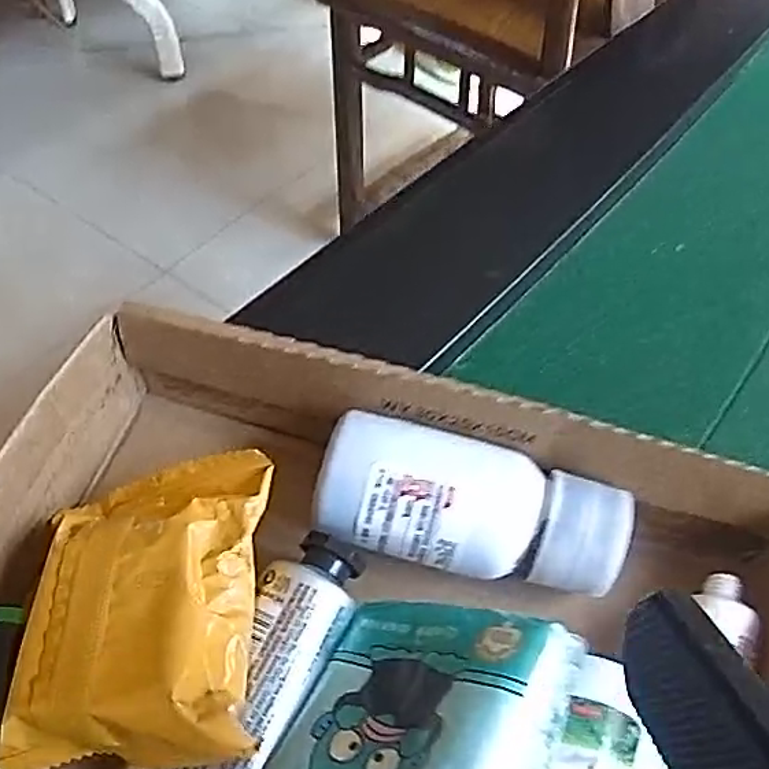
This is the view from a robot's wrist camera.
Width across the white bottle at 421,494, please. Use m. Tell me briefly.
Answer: That'd be about 0.032 m.
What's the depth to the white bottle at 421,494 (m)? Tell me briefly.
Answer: Roughly 0.193 m from the viewpoint.
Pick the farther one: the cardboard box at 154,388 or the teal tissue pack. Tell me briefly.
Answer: The farther one is the cardboard box.
